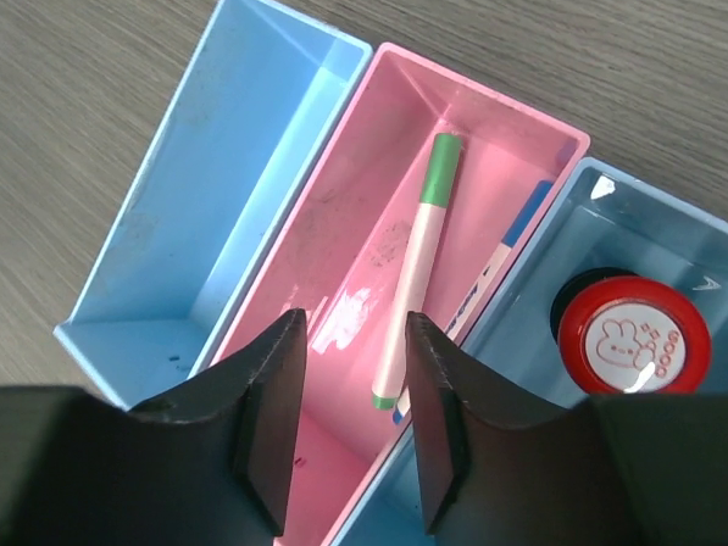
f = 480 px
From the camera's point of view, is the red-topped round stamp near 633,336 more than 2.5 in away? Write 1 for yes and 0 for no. 1
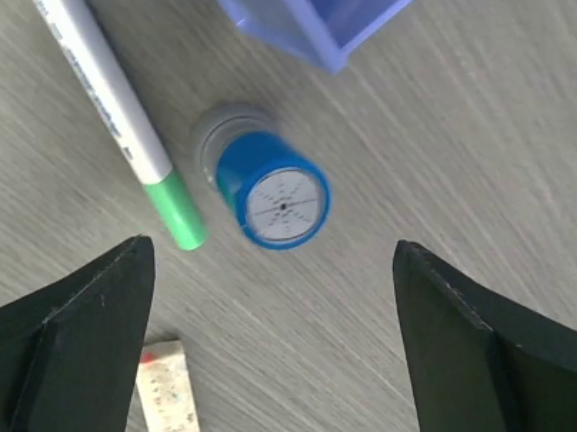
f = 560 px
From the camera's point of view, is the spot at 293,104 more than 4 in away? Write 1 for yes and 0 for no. 1
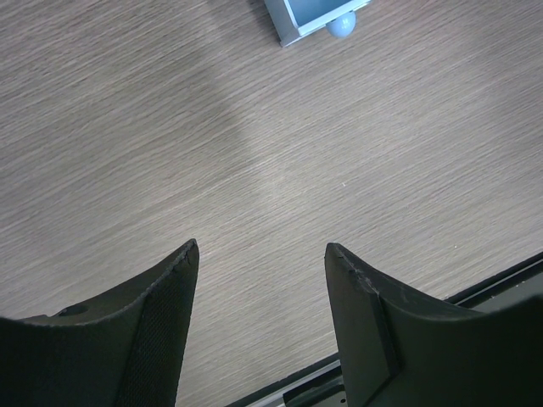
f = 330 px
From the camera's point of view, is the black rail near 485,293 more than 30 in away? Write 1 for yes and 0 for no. 0
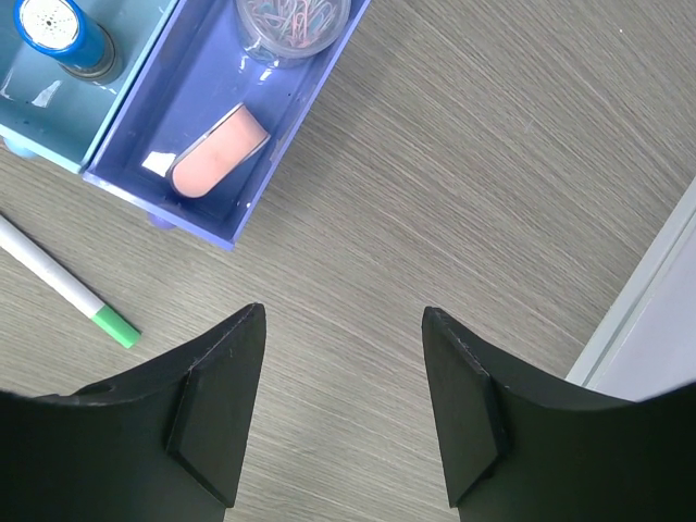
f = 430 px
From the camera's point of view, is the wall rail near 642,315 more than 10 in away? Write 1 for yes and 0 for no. 1
